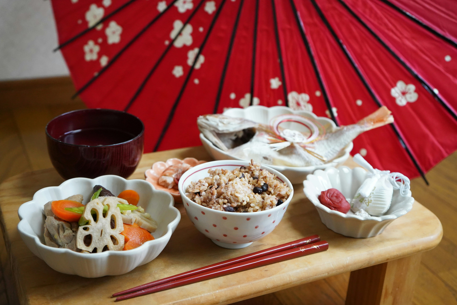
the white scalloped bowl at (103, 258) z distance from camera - 0.432 m
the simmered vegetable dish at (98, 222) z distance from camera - 0.456 m
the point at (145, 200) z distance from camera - 0.541 m
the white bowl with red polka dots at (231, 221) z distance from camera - 0.473 m
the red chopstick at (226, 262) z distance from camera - 0.493 m
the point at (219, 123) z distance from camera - 0.664 m
